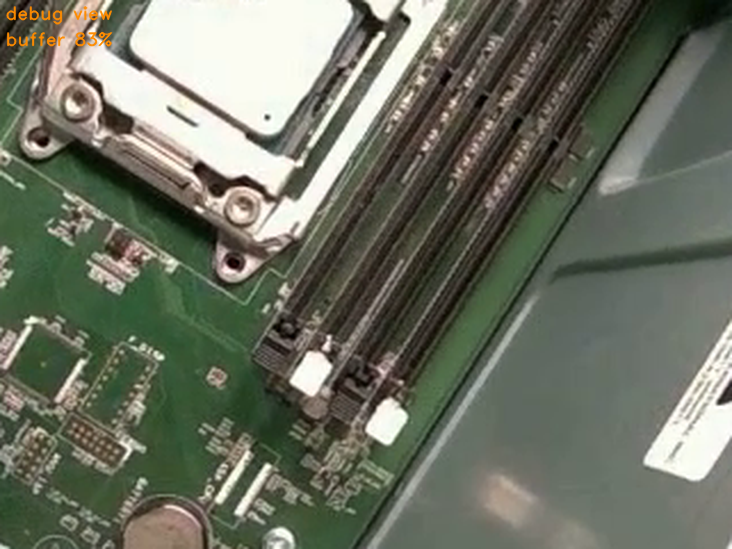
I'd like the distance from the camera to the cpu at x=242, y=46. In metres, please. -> 0.214
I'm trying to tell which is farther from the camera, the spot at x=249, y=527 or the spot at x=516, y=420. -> spot at x=249, y=527
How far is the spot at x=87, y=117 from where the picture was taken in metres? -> 0.209
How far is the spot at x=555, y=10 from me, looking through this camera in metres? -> 0.232
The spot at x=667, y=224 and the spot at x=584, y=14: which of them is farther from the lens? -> spot at x=584, y=14
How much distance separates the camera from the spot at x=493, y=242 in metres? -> 0.224
